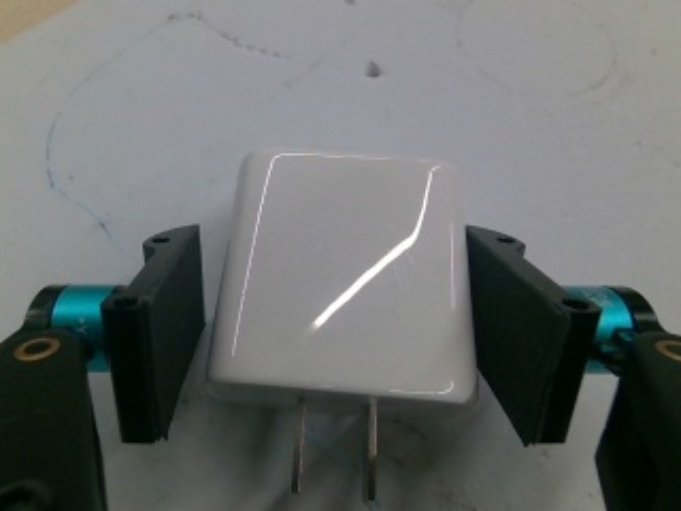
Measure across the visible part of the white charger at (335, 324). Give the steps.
Actual span ~ 4.2 cm
Opposite edges: (216, 317), (471, 332)
Span in pixels = sqrt((471 - 216)**2 + (332 - 317)**2) = 255 px
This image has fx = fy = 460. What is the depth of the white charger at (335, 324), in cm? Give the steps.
Depth = focal length * actual span / span in pixels = 460 * 4.2 / 255 = 7.6 cm
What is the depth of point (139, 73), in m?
0.141
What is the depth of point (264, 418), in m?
0.097
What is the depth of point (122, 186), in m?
0.123
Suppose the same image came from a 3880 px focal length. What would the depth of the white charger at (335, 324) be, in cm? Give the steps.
Depth = focal length * actual span / span in pixels = 3880 * 4.2 / 255 = 63.9 cm
